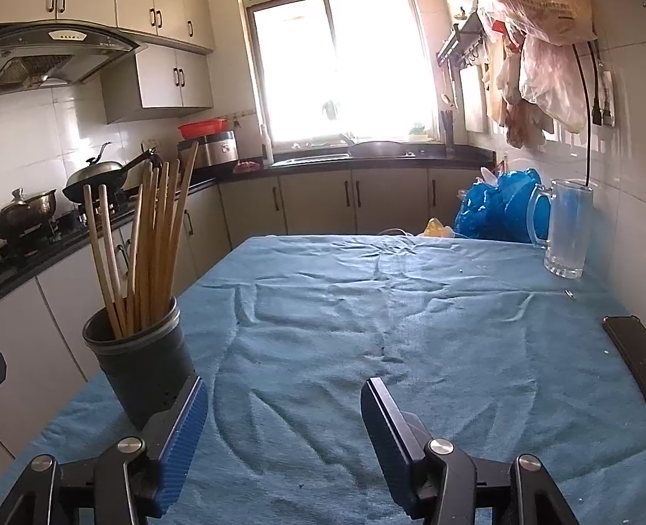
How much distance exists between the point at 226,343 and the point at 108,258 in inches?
6.28

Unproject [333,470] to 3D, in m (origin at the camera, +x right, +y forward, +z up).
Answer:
(0.011, 0.184, -0.141)

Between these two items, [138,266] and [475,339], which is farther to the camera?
[475,339]

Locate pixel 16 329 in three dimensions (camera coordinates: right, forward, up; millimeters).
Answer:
(-811, 538, -152)

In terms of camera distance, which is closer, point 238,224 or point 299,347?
point 299,347

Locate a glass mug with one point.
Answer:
(566, 232)

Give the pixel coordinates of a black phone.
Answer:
[644,362]

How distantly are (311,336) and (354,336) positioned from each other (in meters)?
0.046

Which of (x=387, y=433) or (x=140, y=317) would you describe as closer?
(x=387, y=433)

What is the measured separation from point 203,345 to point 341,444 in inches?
7.74

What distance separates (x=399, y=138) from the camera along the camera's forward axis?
1900mm

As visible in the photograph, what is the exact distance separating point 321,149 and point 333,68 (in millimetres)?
578

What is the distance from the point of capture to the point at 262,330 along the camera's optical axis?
35.0 cm

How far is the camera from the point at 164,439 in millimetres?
69

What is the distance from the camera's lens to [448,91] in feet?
5.118

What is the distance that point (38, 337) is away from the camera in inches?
24.02

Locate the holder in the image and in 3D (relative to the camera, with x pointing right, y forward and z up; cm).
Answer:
[139,357], at (-12.4, 18.3, -6.3)

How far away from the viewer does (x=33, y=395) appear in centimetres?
55.6

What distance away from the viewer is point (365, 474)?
0.587ft

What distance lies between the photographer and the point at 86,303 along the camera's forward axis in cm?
80.6
